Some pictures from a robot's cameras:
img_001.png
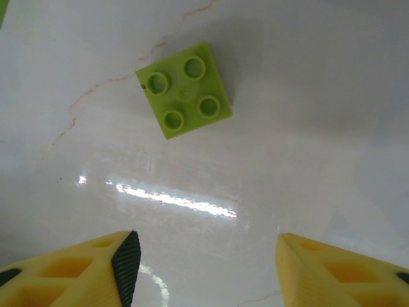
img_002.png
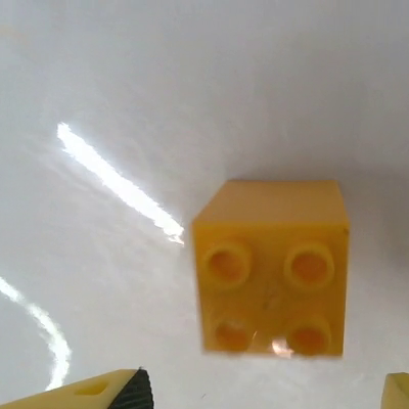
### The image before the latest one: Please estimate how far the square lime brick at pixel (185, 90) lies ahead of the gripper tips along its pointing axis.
3.5 cm

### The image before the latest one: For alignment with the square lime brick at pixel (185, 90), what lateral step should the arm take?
left 0.9 cm

